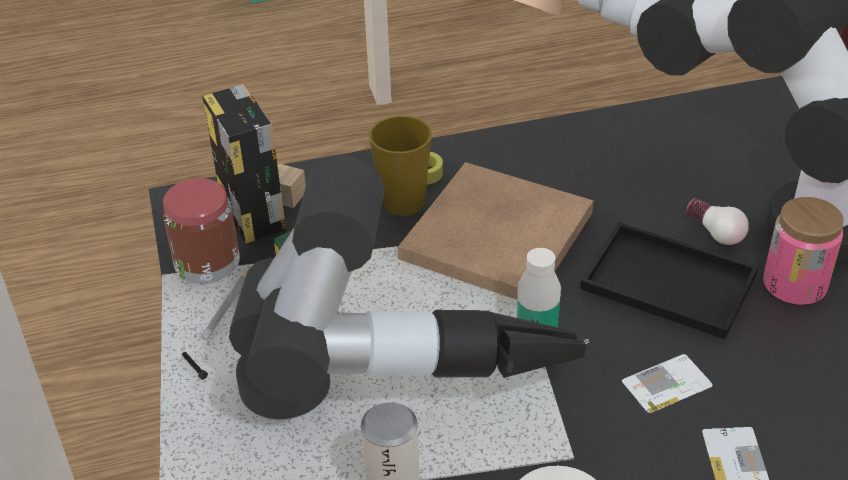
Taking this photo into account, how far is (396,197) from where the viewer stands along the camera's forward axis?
1504mm

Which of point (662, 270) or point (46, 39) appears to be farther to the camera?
point (46, 39)

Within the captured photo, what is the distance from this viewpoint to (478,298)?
1407 mm

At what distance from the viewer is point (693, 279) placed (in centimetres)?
142.3

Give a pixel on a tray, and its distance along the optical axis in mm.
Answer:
[670, 279], 1423 mm

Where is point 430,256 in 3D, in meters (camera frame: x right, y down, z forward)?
(0.008, 0.020, 1.431)

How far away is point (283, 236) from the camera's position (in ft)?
4.755

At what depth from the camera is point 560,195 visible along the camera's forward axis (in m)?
1.513

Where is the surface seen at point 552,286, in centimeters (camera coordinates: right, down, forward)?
(13.7, 4.9, 125.8)

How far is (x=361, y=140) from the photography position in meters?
3.077

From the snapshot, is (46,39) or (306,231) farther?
(46,39)

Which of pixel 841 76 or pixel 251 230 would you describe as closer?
pixel 841 76

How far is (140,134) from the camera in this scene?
3118 mm

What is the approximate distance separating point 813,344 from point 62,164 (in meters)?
2.192

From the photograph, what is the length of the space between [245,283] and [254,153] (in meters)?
0.234

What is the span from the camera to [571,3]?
3571 millimetres

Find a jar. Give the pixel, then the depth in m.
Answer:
[201, 230], 1.376 m

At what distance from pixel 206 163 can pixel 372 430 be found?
2026mm

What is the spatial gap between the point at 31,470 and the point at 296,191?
510mm
